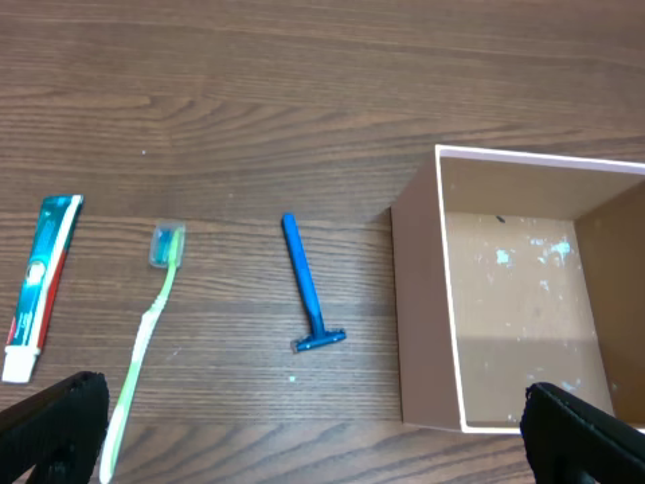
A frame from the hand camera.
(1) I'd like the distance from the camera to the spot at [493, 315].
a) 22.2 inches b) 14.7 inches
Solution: b
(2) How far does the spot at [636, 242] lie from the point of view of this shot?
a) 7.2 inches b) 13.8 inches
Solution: b
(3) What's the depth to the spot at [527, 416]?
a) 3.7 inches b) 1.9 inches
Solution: a
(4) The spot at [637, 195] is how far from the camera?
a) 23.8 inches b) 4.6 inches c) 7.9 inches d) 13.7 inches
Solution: d
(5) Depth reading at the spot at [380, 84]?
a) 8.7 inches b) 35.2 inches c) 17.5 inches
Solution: c
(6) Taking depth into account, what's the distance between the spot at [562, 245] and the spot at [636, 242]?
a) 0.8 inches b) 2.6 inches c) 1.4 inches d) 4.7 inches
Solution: b
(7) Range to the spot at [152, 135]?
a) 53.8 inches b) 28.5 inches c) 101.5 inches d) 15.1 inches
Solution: d
